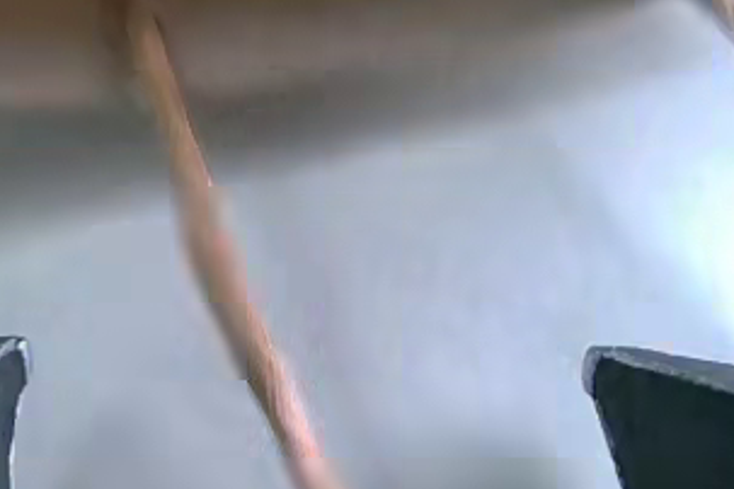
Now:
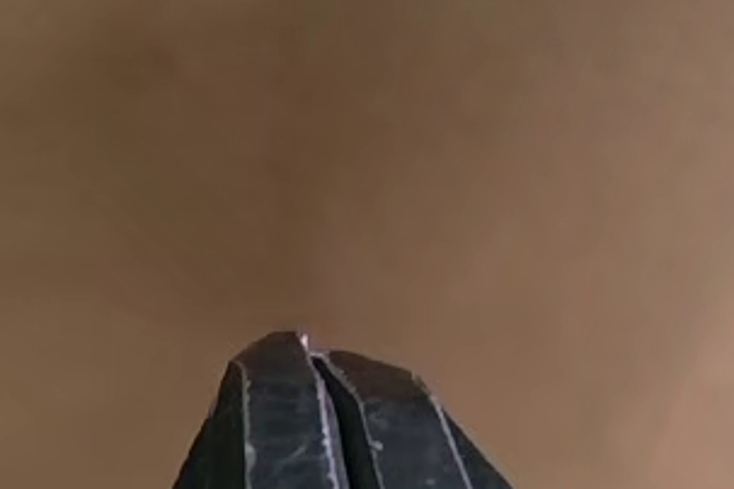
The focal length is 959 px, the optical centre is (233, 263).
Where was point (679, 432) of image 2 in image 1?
out of view
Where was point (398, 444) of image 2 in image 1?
on the gripper
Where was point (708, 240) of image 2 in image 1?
out of view
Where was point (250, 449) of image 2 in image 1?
on the gripper
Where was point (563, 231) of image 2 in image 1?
out of view
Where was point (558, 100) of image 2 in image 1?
out of view
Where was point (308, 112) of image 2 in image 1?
out of view
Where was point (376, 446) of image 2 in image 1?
on the gripper
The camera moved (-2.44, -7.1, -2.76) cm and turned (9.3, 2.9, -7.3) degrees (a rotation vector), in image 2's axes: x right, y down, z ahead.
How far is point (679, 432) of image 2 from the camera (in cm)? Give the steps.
In image 1: out of view, so can't triangulate
Estimated depth ≈ 12.1 cm
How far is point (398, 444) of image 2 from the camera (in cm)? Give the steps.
In image 1: it moves with the camera, so can't triangulate
Estimated depth ≈ 7.1 cm
